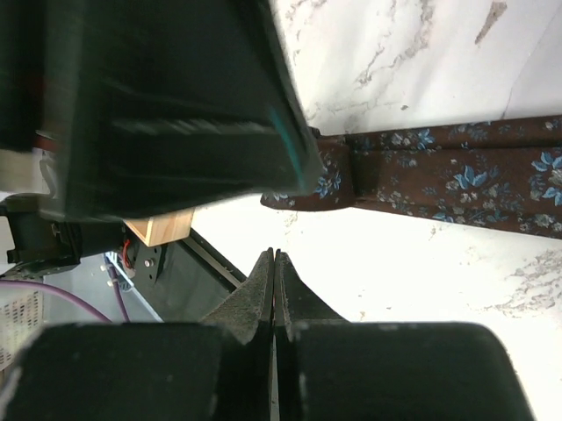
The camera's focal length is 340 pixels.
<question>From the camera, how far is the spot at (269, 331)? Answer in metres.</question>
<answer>0.071 m.</answer>
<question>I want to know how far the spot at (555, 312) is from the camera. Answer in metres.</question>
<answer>0.178 m.</answer>
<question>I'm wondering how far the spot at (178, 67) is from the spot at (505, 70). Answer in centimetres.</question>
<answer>17.7 cm.</answer>
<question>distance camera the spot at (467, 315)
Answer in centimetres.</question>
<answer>20.6 cm.</answer>
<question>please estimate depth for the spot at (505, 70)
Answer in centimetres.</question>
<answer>17.6 cm.</answer>
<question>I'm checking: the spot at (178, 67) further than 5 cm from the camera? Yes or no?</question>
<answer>Yes.</answer>
